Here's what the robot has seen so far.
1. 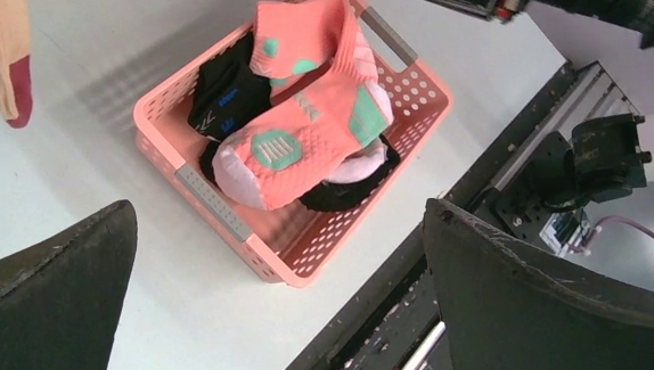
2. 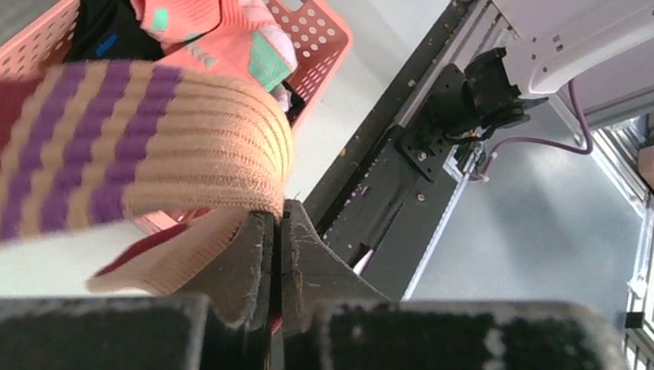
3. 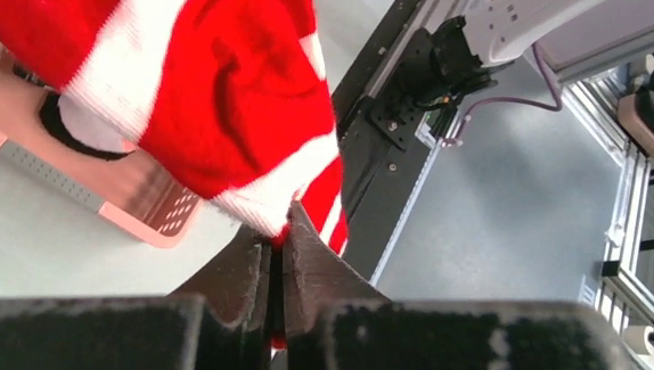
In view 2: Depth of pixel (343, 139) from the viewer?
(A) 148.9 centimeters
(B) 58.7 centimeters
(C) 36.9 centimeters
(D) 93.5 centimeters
B
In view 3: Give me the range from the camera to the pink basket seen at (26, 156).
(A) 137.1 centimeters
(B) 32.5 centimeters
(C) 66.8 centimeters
B
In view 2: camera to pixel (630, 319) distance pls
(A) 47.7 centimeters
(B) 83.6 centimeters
B
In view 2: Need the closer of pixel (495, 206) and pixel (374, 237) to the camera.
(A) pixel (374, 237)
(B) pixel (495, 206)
A
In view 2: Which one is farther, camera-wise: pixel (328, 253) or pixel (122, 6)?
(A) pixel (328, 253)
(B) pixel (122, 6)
B
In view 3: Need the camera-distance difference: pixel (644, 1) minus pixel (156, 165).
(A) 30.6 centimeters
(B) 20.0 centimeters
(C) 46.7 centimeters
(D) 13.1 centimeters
A
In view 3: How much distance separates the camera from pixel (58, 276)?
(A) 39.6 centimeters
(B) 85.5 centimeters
A
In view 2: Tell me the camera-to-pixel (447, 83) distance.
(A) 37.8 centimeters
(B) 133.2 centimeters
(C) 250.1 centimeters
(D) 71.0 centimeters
D
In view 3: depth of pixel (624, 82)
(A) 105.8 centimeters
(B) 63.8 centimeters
A
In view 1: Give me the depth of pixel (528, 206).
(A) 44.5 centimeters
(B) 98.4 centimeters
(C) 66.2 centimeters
C
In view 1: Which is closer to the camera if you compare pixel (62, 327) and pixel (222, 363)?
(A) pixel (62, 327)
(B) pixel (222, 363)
A
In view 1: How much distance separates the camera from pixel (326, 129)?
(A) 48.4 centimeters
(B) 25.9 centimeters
A
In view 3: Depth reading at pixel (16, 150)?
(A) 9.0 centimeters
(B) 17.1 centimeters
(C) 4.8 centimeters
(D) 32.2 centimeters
D
